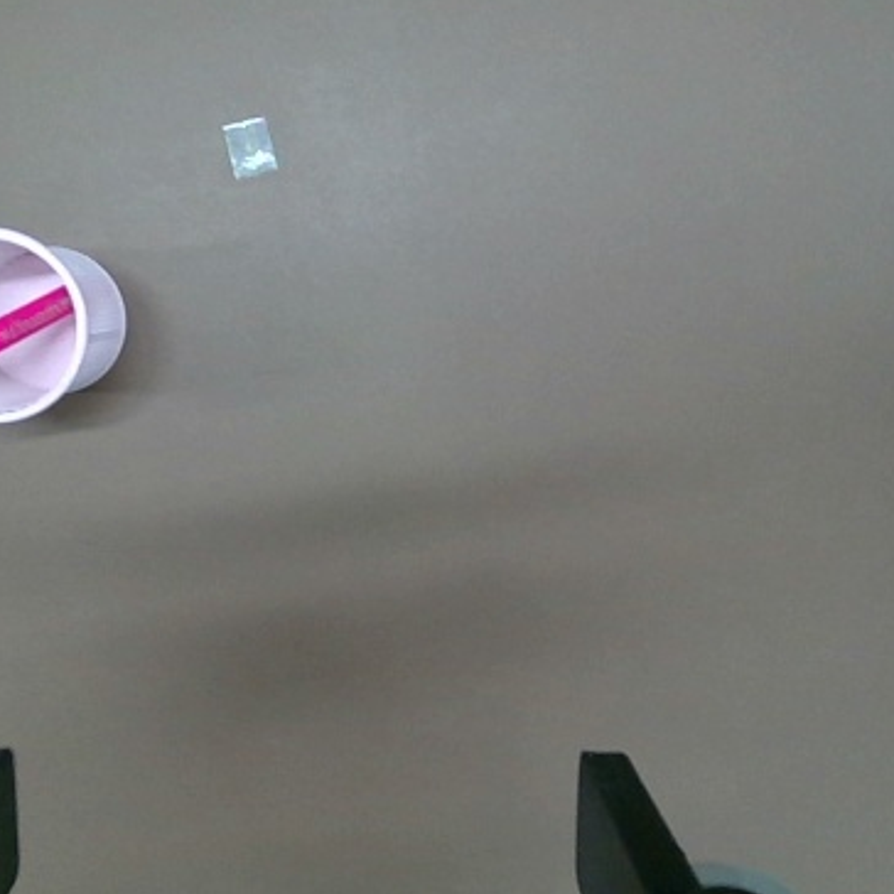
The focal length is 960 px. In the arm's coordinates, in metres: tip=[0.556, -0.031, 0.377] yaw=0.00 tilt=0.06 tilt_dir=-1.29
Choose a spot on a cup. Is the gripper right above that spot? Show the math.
Cup: pixel (94, 330)
Spot straight below the gripper: (333, 429)
Error right in the image ≈ -0.114 m
Error up in the image ≈ 0.062 m
Image right, in the arm's axes = (cos(yaw), sin(yaw)) = (cos(0.00), sin(0.00)) = (1.000, 0.000)
Image up, in the arm's axes = (-sin(yaw), cos(yaw)) = (0.000, 1.000)
Move = error right × image right + error up × image up = -0.114 × (1.000, 0.000) + 0.062 × (0.000, 1.000) = (-0.114, 0.062) m
Goal = tip + move = (0.556, -0.031) + (-0.114, 0.062) = (0.442, 0.031) m
Distance to move = √((-0.114)² + 0.062²) = 0.130 m
Lined up (within 0.02 m)? 0.130 ≥ 0.02, so no
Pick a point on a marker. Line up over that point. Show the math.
Marker: pixel (13, 335)
Spot straight below the gripper: (333, 429)
Error right in the image ≈ -0.153 m
Error up in the image ≈ 0.061 m
Image right, in the arm's axes = (cos(yaw), sin(yaw)) = (cos(0.00), sin(0.00)) = (1.000, 0.000)
Image up, in the arm's axes = (-sin(yaw), cos(yaw)) = (0.000, 1.000)
Move = error right × image right + error up × image up = -0.153 × (1.000, 0.000) + 0.061 × (0.000, 1.000) = (-0.153, 0.061) m
Goal = tip + move = (0.556, -0.031) + (-0.153, 0.061) = (0.403, 0.030) m
Distance to move = √((-0.153)² + 0.061²) = 0.165 m
Lined up to begin with (within 0.02 m)? 0.165 ≥ 0.02, so no
